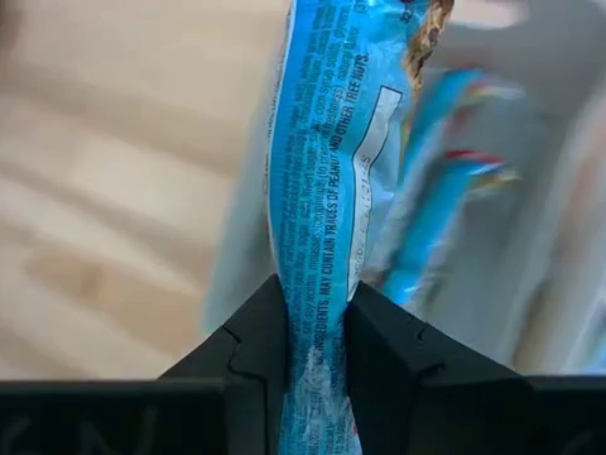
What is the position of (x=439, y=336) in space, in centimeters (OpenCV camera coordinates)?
(2.4, 1.9, 7.2)

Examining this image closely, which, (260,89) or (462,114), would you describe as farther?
(260,89)

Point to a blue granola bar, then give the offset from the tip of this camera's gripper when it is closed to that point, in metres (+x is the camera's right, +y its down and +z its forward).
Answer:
[336, 164], offset (0.002, -0.030, -0.029)

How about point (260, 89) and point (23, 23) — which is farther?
point (23, 23)

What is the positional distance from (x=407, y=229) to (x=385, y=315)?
0.156 metres

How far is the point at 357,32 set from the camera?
7.8cm

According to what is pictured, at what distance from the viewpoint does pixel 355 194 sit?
0.082 meters

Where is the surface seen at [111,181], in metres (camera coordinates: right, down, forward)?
(-0.149, -0.036, 0.313)

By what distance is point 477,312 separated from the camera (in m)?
0.239

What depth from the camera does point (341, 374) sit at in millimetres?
86

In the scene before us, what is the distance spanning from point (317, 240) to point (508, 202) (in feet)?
0.627

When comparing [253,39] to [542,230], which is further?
[253,39]

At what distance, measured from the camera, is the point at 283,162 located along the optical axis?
8.2 centimetres

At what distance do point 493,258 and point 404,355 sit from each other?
19.5 cm

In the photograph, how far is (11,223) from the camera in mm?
335

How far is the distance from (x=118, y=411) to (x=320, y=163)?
57 millimetres

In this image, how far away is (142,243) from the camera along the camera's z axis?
30.4cm

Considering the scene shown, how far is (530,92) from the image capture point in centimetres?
22.2
